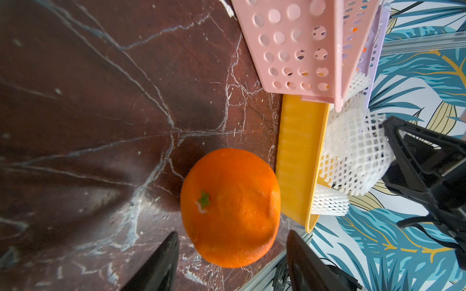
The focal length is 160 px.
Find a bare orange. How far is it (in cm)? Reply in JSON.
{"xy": [229, 206], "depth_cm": 9.3}
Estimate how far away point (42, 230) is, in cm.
7.8
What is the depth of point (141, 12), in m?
0.09
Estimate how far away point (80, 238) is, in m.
0.09
